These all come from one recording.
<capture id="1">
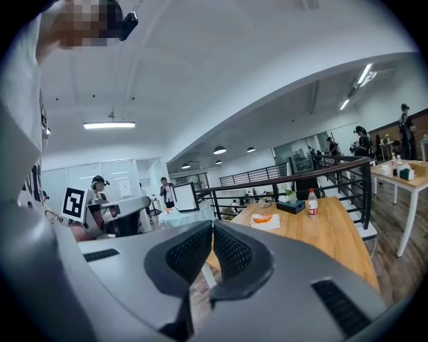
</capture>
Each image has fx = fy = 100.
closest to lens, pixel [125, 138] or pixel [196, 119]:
pixel [196, 119]
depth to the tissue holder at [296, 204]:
0.76 m
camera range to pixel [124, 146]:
2.84 m
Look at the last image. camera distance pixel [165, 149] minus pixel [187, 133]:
1.13 m
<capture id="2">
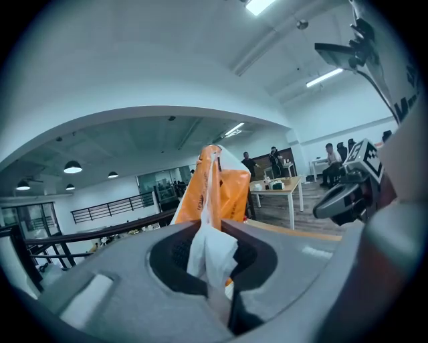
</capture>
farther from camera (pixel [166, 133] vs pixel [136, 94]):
pixel [166, 133]
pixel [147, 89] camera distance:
0.94 m
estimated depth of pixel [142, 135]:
3.76 m
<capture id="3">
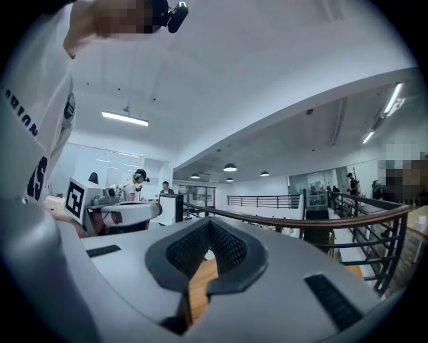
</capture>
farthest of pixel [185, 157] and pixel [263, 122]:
pixel [185, 157]
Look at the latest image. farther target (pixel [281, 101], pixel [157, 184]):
pixel [157, 184]
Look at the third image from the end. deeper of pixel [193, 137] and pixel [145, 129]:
pixel [145, 129]
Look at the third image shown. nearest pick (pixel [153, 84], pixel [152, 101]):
pixel [153, 84]
